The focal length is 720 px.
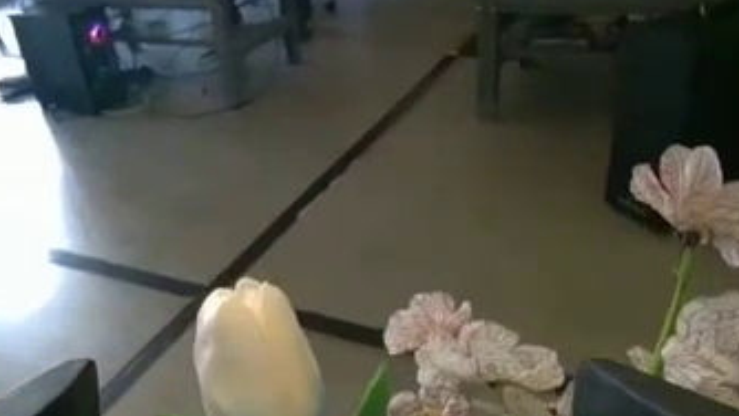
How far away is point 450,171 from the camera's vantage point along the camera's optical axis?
2649 mm

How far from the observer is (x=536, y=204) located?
2.41m

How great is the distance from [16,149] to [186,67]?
3.128 feet

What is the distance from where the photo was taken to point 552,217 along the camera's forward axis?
7.686 ft

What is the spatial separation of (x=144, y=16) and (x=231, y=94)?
694 mm

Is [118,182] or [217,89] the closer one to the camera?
[118,182]

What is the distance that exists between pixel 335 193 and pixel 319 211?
124mm

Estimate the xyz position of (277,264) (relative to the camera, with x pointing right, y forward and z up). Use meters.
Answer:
(-0.292, 2.225, -0.177)

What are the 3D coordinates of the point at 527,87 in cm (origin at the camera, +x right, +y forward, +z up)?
(65.6, 320.8, 50.4)

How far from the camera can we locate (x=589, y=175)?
8.322ft

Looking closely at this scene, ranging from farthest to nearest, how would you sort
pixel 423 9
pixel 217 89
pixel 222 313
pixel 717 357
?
pixel 423 9, pixel 217 89, pixel 222 313, pixel 717 357

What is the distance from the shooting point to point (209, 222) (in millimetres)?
2484

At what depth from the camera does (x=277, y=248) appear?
2299 mm

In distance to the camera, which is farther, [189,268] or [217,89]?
[217,89]

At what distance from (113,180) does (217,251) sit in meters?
0.76

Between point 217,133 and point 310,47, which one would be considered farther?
point 310,47

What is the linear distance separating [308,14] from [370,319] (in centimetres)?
244.7

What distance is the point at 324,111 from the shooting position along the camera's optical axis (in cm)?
319.4

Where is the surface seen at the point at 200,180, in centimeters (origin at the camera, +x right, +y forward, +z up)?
(-66.0, 274.7, 10.6)

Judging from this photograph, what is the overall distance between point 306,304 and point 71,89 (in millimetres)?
2022

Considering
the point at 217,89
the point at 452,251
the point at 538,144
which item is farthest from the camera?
the point at 217,89

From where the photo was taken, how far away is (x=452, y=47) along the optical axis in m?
3.70

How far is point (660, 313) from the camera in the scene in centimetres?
191.9
